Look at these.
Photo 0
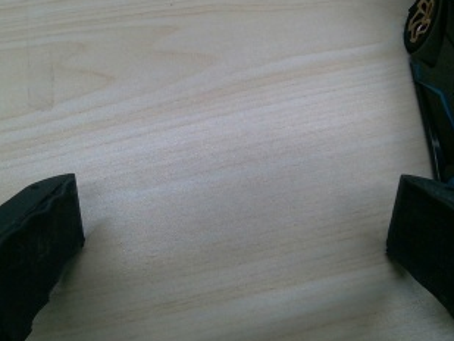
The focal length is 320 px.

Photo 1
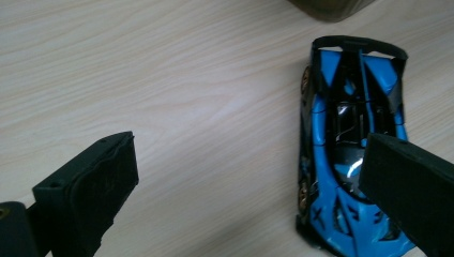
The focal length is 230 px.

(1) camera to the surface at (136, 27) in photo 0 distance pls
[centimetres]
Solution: The distance between the lens and the surface at (136, 27) in photo 0 is 13.6 centimetres.
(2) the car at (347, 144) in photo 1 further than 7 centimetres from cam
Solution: yes
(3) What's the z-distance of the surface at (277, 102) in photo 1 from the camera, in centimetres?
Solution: The estimated depth of the surface at (277, 102) in photo 1 from the camera is 18.8 centimetres.
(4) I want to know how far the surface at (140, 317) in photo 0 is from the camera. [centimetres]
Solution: Measured from the camera, the surface at (140, 317) in photo 0 is 8.7 centimetres away.
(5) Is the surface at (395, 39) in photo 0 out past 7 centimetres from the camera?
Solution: yes
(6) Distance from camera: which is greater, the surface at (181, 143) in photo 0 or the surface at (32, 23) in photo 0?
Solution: Checking the surface at (181, 143) in photo 0 against the surface at (32, 23) in photo 0, the farther from the camera turns out to be the surface at (32, 23) in photo 0.
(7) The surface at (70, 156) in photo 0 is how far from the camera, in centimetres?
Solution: The surface at (70, 156) in photo 0 has a depth from the camera of 10.7 centimetres.
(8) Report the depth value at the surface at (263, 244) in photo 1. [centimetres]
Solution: From the lens, the surface at (263, 244) in photo 1 is about 14.4 centimetres away.
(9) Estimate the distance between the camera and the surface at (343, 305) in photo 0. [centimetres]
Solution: Relative to the camera, the surface at (343, 305) in photo 0 sits at a depth of 9.2 centimetres.
